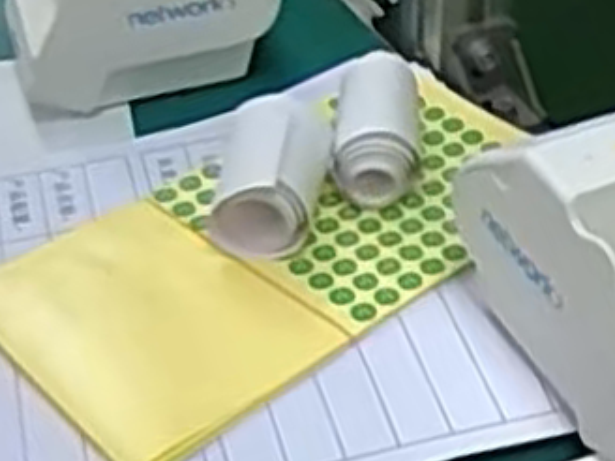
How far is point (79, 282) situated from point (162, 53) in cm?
14.6

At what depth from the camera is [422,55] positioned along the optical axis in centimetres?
63.9

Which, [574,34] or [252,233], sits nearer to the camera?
[252,233]

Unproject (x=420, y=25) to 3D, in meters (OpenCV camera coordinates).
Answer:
(0.055, -0.099, 0.629)

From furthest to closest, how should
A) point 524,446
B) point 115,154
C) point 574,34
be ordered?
point 574,34 → point 115,154 → point 524,446

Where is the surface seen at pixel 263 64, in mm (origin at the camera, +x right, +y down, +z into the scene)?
(-21, -80, 638)

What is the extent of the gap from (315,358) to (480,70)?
0.668ft

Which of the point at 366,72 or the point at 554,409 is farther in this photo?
the point at 366,72

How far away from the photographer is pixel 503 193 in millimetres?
444

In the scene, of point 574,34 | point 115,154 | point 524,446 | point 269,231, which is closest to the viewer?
point 524,446

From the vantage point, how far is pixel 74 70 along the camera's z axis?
614 millimetres

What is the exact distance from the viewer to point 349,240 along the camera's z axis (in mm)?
530

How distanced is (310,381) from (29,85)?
0.751 feet

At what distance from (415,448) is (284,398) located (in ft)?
0.164

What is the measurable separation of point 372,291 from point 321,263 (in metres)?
0.026

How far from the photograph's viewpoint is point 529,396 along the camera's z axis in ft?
1.526

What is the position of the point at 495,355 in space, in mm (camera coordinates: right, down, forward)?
(69, 46, 484)

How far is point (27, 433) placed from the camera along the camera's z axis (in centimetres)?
46.0

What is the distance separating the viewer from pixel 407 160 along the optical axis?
546 millimetres

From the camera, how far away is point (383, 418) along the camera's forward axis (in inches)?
18.04

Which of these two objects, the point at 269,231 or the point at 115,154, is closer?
the point at 269,231

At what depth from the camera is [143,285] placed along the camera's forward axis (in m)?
0.518

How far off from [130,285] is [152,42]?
0.147m
